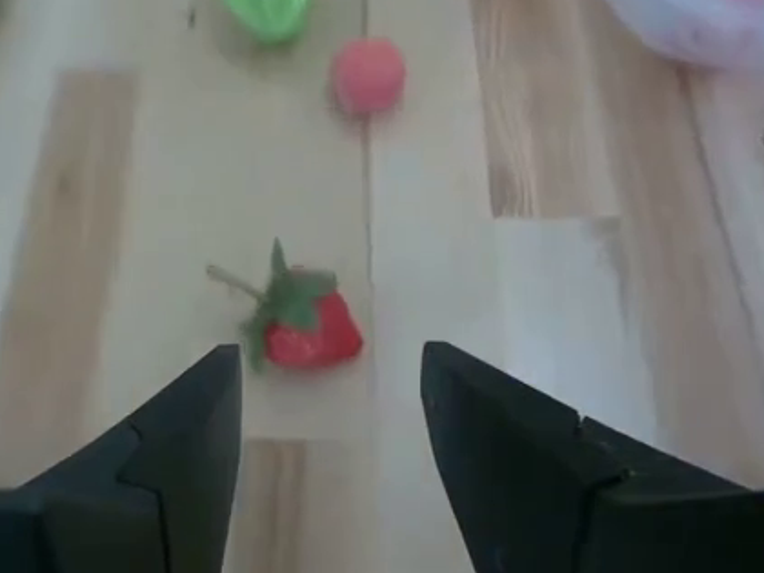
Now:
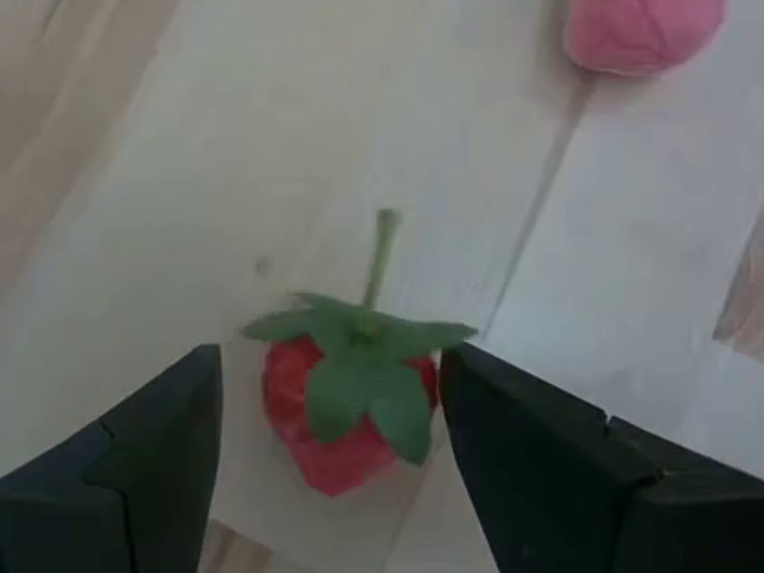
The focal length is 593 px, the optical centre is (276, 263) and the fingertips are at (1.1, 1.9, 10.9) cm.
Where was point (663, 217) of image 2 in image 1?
[436, 168]
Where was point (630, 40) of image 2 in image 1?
[373, 92]
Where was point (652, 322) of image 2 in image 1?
[456, 223]
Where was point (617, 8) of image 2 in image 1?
[355, 79]
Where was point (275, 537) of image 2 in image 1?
[306, 430]
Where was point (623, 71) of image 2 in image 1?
[378, 107]
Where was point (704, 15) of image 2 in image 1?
[397, 66]
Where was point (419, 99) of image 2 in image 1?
[278, 165]
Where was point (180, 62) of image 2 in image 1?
[141, 202]
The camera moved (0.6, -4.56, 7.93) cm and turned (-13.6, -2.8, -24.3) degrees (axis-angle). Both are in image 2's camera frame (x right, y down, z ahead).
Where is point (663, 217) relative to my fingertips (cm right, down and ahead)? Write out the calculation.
In image 1: (436, 168)
Lens distortion: small
Without the rotation = (436, 168) rotated by (13.6, 2.8, 24.3) degrees = (534, 105)
Parallax in x = 534 - 663 = -129 px
Pixels from centre = 534 - 276 = 258 px
Depth = (focal length · move right - pixels from centre · move ahead) / parallax = (593 · 0.6 - 258 · 7.93) / (-129) = (355.8 - 2045.94) / (-129) = -1690.14 / (-129) = 13.1 cm
Right of the camera = (x - centre x) · depth / focal length = (663 - 276) · 13.1 / 593 = 8.5 cm
Down from the camera = (y - centre y) · depth / focal length = (217 - 263) · 13.1 / 593 = -1.0 cm
Offset = (right, down, depth) - fingertips = (8.5, -1.0, 13.1) - (1.1, 1.9, 10.9) = (7.4, -2.9, 2.2) cm
If I closed now, would that point be between the fingertips? no
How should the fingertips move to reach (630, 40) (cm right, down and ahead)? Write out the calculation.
In image 1: (373, 92)
Lens distortion: small
Without the rotation = (373, 92) rotated by (13.6, 2.8, 24.3) degrees = (513, -3)
Parallax in x = 513 - 630 = -117 px
Pixels from centre = 513 - 276 = 237 px
Depth = (focal length · move right - pixels from centre · move ahead) / parallax = (593 · 0.6 - 237 · 7.93) / (-117) = (355.8 - 1879.41) / (-117) = -1523.61 / (-117) = 13.0 cm
Right of the camera = (x - centre x) · depth / focal length = (630 - 276) · 13.0 / 593 = 7.8 cm
Down from the camera = (y - centre y) · depth / focal length = (40 - 263) · 13.0 / 593 = -4.9 cm
Offset = (right, down, depth) - fingertips = (7.8, -4.9, 13.0) - (1.1, 1.9, 10.9) = (6.7, -6.8, 2.1) cm
If I closed now, would that point be between the fingertips? no
